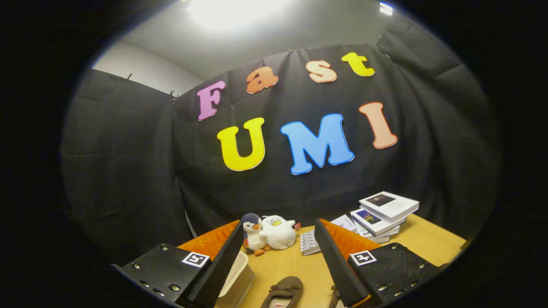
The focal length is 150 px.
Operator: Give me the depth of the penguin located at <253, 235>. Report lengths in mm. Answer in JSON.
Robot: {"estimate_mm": 578}
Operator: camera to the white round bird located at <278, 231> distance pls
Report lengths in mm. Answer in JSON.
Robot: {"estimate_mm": 585}
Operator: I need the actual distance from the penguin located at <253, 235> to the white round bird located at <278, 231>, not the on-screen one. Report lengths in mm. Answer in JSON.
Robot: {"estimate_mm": 119}
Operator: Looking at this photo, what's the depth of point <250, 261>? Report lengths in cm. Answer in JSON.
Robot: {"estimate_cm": 50.1}
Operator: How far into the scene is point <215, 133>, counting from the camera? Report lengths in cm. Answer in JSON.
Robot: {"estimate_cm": 96.0}
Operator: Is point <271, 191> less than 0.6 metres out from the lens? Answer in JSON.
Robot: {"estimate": false}
